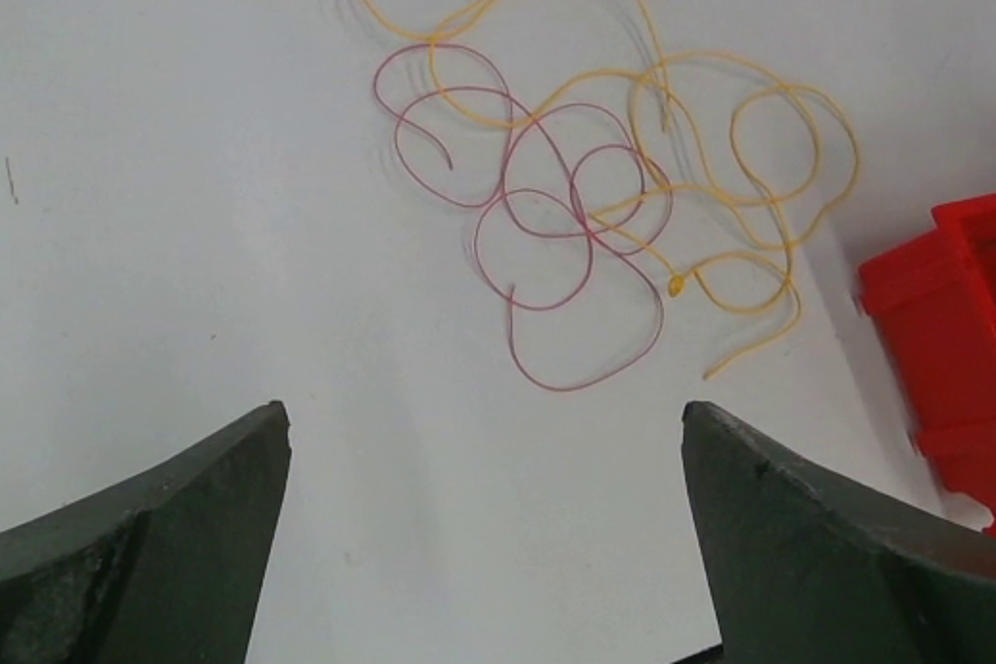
Prompt: how far to the red bin at x=981, y=306 from the fingertips
Measure in m.
Response: 0.351

